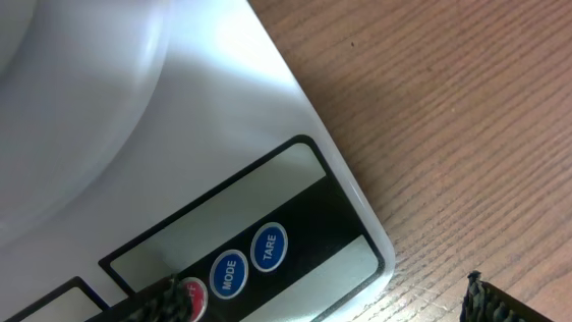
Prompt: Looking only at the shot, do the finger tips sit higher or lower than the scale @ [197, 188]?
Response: The finger tips are lower in the shot.

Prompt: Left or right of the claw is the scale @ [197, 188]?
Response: From what I can see, left.

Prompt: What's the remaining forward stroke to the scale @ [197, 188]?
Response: Approx. 1.2 centimeters.

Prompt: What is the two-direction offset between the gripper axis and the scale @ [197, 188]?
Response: Move 3.6 centimeters to the left and 3.0 centimeters up.

